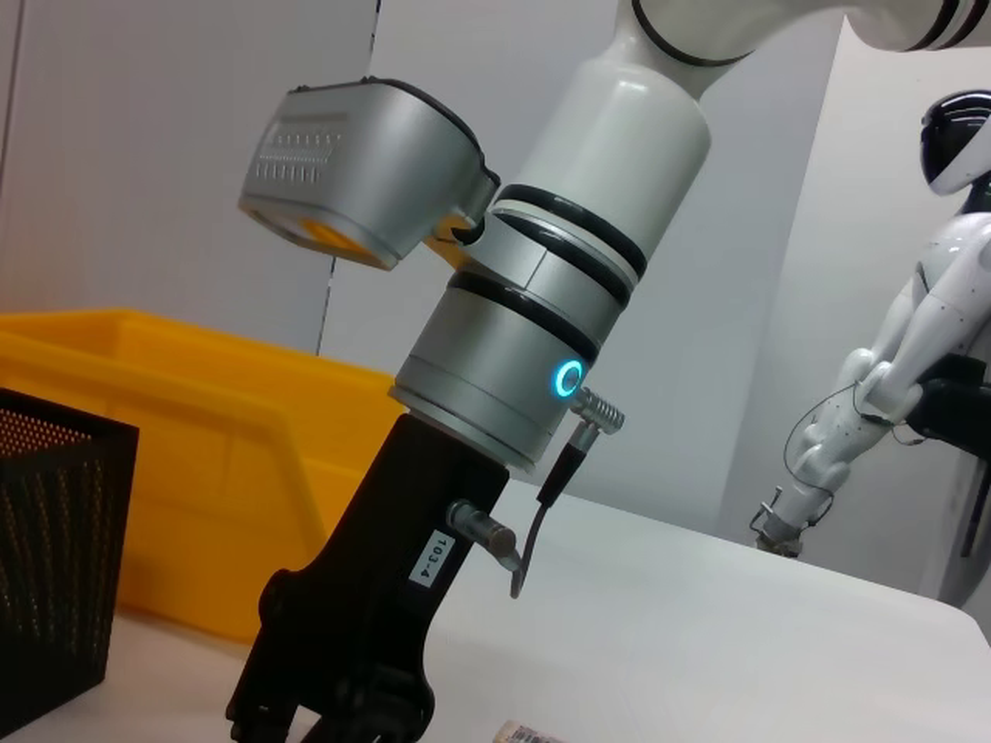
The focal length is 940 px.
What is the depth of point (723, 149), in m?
0.809
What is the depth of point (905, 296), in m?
2.162
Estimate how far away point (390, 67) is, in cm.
86.1
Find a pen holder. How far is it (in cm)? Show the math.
Position in the image: (54, 559)
Endpoints: (68, 407), (68, 700)
Apparent span = 700 − 407 = 293 px
True span ≈ 11.6 cm
Depth = focal length × true span / apparent span = 940 × 11.6 / 293 = 37.2 cm
